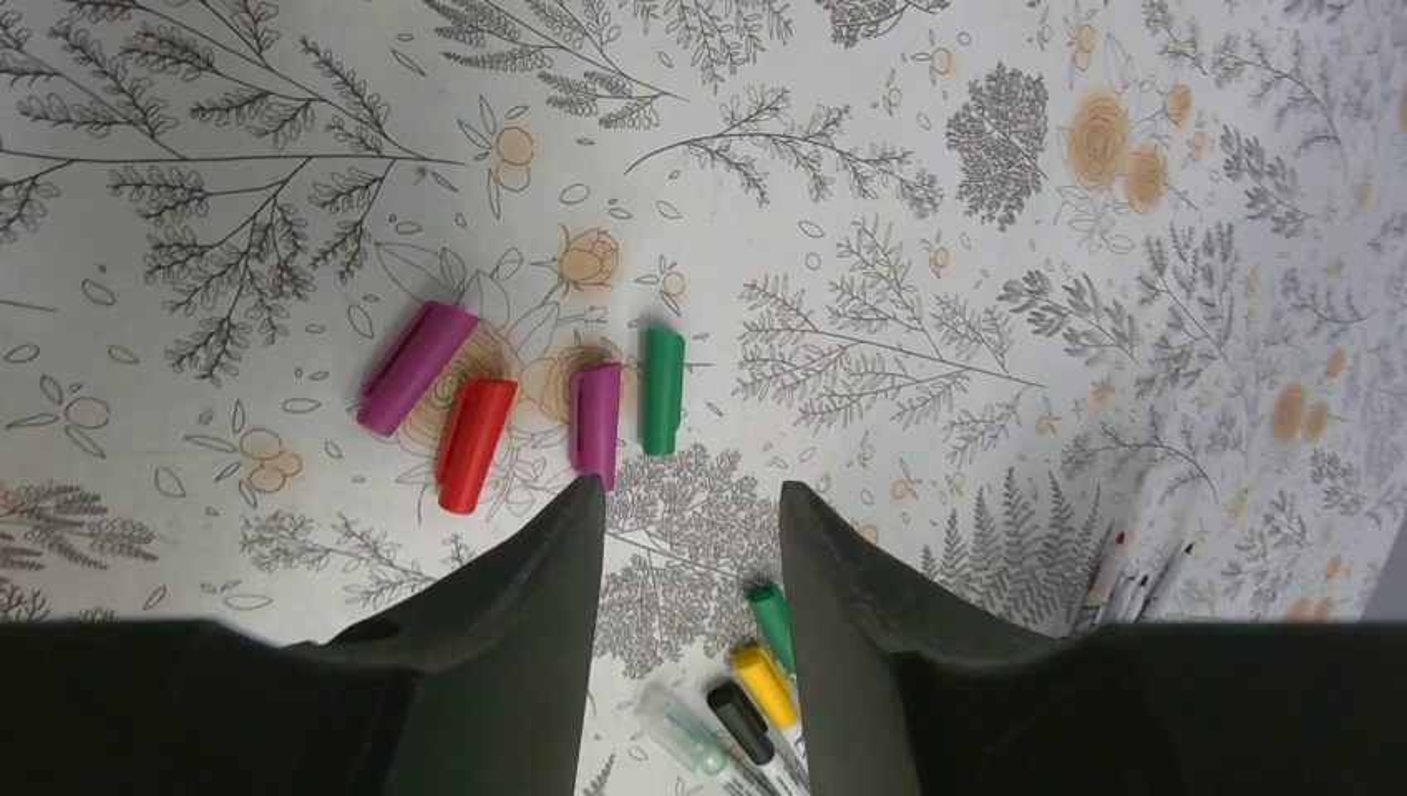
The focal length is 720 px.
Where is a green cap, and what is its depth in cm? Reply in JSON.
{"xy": [661, 340], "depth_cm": 22.6}
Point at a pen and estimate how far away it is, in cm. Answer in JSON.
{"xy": [730, 705], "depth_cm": 27.3}
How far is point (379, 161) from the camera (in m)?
0.188
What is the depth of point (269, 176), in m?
0.177
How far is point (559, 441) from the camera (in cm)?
22.8
